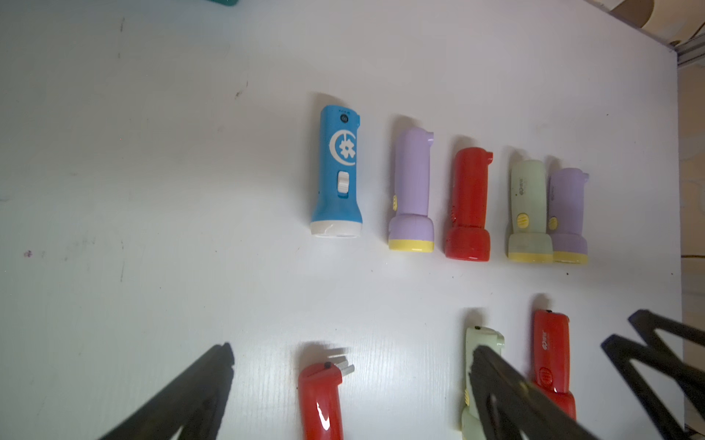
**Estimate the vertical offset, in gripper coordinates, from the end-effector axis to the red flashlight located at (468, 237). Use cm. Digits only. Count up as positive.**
-4.7

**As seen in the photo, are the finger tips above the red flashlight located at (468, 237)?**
No.

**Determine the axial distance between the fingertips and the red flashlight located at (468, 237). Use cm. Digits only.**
16.6

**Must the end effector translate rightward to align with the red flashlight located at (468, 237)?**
Yes.

